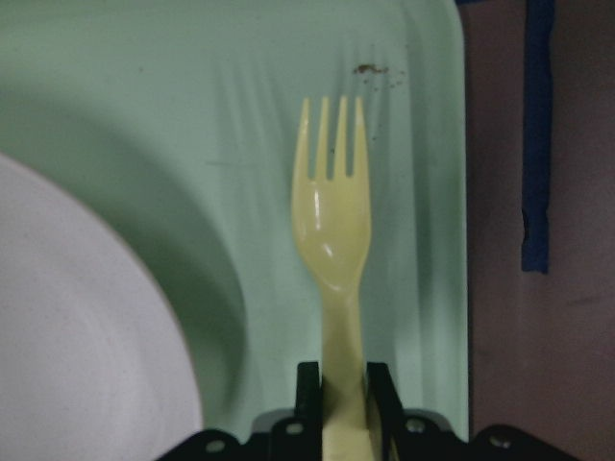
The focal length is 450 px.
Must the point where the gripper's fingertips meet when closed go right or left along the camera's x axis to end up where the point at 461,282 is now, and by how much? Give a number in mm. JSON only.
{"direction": "right", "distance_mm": 45}

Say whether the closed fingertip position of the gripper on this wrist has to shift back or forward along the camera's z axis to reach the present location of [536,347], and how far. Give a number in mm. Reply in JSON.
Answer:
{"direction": "forward", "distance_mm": 22}

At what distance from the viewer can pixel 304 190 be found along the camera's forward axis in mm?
147

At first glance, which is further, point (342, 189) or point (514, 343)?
point (514, 343)

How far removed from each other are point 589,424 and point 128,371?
0.641ft

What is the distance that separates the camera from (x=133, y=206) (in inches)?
6.30

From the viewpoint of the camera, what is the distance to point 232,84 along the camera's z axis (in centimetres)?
15.1

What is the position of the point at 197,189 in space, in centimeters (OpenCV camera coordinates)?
(-4.0, -1.5, 16.0)

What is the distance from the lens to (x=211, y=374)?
178mm

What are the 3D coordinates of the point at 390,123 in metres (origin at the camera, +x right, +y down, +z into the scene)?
(0.028, -0.037, 0.155)

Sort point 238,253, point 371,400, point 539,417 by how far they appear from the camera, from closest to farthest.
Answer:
point 371,400, point 238,253, point 539,417

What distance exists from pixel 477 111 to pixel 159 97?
11.0cm

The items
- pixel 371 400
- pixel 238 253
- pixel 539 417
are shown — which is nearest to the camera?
pixel 371 400

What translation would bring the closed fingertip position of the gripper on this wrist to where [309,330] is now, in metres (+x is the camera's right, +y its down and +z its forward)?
(-0.012, -0.018, 0.015)

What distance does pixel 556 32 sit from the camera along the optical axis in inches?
5.95

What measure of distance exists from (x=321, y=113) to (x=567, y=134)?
89 millimetres

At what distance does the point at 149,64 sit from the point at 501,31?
0.389 feet

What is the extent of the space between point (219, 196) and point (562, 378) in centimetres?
15.9

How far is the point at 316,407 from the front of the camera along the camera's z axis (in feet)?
0.416

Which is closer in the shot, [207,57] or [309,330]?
[207,57]

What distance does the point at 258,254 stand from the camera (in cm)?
16.7

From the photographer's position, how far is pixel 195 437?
4.19 inches

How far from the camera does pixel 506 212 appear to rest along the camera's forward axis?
0.547 ft

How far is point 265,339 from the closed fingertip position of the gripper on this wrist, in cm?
3.6

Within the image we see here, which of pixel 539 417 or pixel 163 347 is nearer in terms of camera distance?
pixel 163 347

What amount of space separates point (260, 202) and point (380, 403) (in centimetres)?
7.8

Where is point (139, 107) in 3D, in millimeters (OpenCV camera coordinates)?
(-58, -42, 152)
